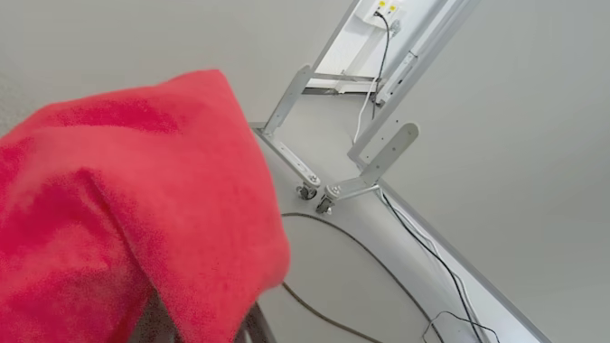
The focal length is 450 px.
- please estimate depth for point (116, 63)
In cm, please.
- 60.0 cm.
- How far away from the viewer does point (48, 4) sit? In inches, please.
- Somewhere near 18.4 in.
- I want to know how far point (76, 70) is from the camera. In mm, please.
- Somewhere near 555 mm.
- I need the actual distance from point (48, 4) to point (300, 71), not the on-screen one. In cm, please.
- Around 54.9 cm.
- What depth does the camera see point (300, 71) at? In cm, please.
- Maybe 94.5 cm.
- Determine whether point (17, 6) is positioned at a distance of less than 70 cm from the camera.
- yes
